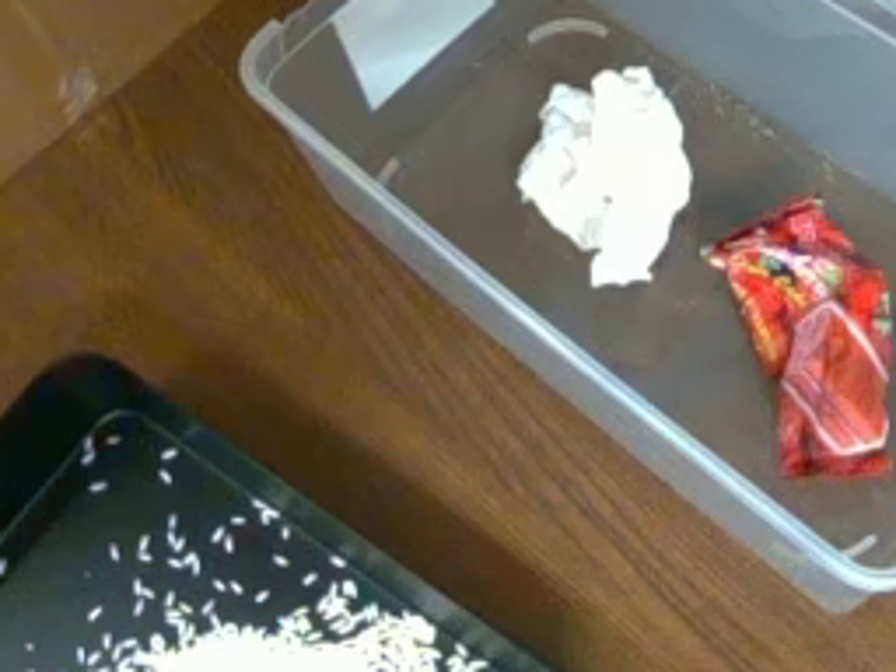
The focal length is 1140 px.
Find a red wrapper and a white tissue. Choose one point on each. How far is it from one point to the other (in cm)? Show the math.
Red wrapper: pixel (810, 292), depth ≈ 44.9 cm
White tissue: pixel (610, 169), depth ≈ 47.3 cm
Offset in the image plane ≈ 9.3 cm
Depth offset = 47.3 - 44.9 = 2.4 cm
Straight-line distance = √(offset in the image plane² + depth offset²) = √(9.3² + 2.4²) = 9.6 cm
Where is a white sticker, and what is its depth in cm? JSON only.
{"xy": [421, 1], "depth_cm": 49.9}
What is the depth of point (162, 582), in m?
0.453
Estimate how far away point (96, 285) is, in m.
0.522
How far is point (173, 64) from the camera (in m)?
0.574
